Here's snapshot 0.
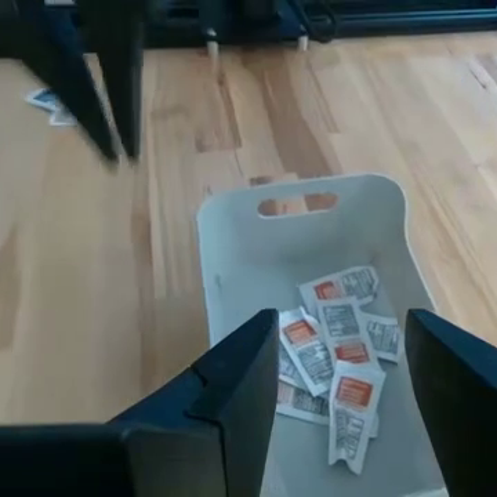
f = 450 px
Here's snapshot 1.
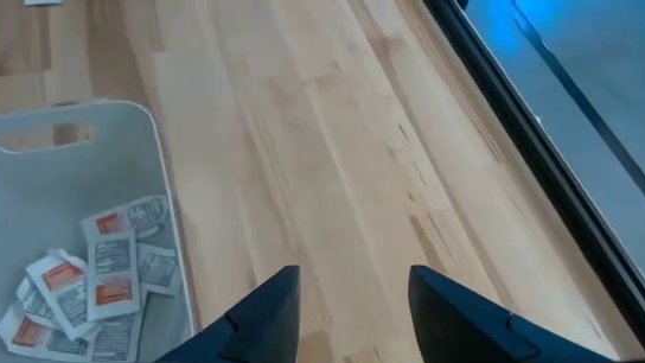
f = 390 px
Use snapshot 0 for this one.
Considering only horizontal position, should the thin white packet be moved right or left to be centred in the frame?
Left.

